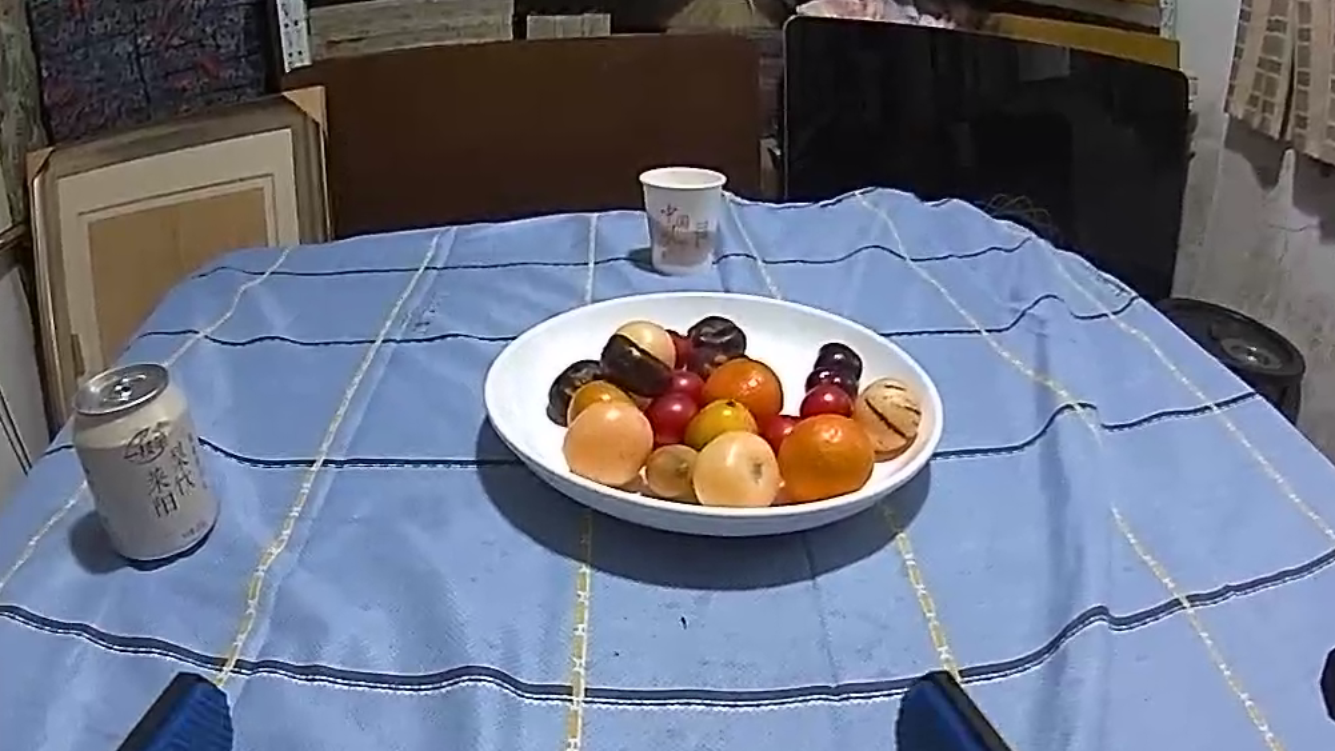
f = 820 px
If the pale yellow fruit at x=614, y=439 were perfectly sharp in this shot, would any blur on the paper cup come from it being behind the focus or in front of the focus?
behind the focus
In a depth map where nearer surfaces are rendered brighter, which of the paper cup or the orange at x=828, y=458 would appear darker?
the paper cup
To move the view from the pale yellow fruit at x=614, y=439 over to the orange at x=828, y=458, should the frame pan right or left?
right
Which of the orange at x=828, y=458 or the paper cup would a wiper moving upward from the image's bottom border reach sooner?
the orange
